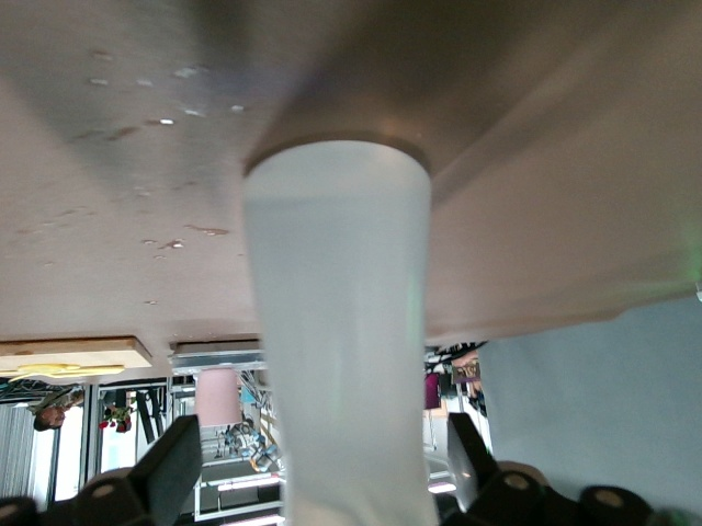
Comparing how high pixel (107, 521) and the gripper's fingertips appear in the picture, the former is lower.
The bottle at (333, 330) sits 1.9 inches from the gripper's fingertips.
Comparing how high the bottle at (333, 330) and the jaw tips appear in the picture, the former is higher.
